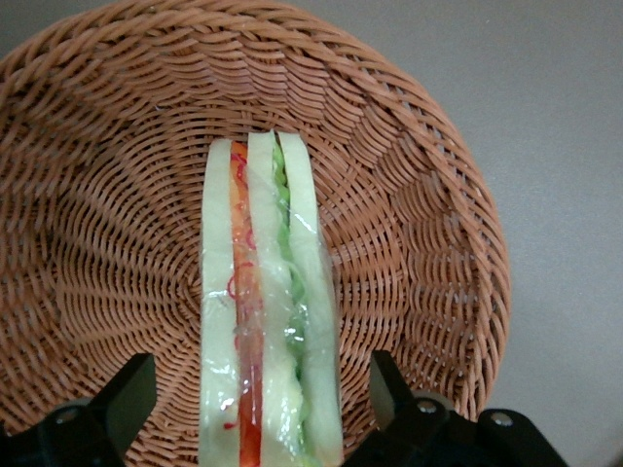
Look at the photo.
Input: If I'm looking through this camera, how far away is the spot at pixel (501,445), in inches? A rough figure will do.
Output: Approximately 4 in.
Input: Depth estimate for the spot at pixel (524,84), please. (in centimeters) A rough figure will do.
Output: Roughly 21 cm from the viewpoint.
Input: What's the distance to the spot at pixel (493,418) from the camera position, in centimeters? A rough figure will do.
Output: Looks like 10 cm.
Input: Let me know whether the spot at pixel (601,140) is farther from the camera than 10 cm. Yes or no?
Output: Yes
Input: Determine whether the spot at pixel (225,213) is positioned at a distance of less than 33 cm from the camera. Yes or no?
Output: Yes
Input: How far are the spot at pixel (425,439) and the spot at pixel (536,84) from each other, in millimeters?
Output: ~205 mm
